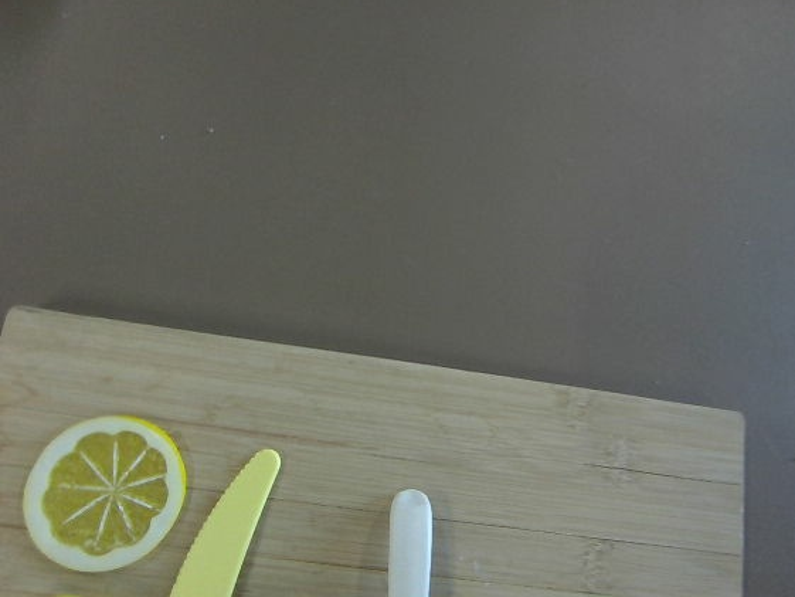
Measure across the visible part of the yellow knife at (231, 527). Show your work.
Real size: about 1.9 cm
Endpoints: (209, 517), (251, 537)
Size in pixels = sqrt((251 - 209)^2 + (537 - 517)^2) = 47 px
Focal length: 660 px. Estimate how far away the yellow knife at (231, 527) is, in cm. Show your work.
Distance = focal length * real size / size in pixels = 660 * 1.9 / 47 = 26.7 cm
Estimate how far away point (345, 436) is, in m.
0.281
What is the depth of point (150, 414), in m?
0.269
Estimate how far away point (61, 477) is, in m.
0.254
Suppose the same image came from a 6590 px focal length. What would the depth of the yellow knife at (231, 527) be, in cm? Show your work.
Distance = focal length * real size / size in pixels = 6590 * 1.9 / 47 = 266.4 cm
